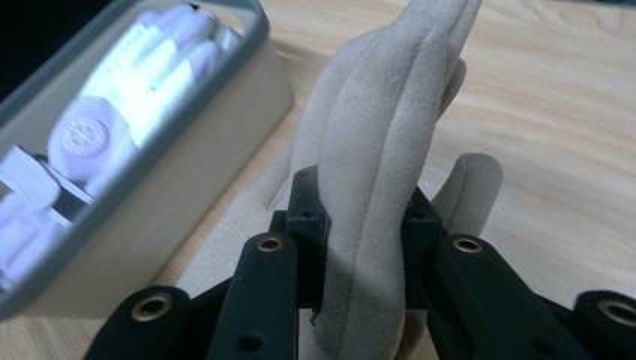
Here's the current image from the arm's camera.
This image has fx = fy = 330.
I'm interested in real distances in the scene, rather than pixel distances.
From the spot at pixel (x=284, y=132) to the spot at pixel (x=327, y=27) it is 13.4 centimeters.
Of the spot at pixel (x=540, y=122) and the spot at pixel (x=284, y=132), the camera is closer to the spot at pixel (x=540, y=122).
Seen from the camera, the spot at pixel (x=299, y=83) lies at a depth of 30.9 centimeters.
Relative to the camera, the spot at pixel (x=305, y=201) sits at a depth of 8.8 centimeters.
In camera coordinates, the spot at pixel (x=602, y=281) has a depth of 16.9 centimeters.
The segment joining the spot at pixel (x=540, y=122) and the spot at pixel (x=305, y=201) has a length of 20.8 centimeters.
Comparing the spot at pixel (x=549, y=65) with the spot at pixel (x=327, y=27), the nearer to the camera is the spot at pixel (x=549, y=65).
